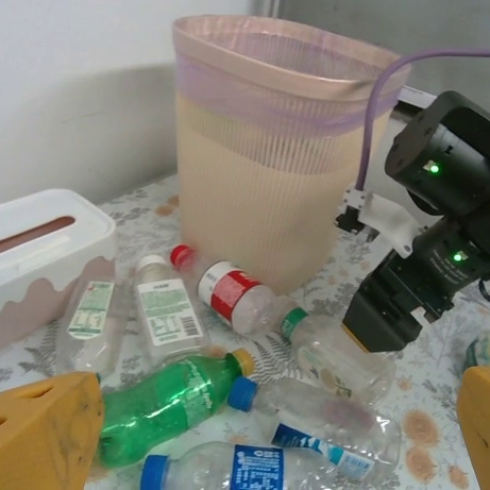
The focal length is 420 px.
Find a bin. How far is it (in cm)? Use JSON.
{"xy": [265, 182], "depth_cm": 46.4}
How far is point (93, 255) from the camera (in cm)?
47.1
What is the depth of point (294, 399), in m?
0.388
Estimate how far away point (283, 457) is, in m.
0.341
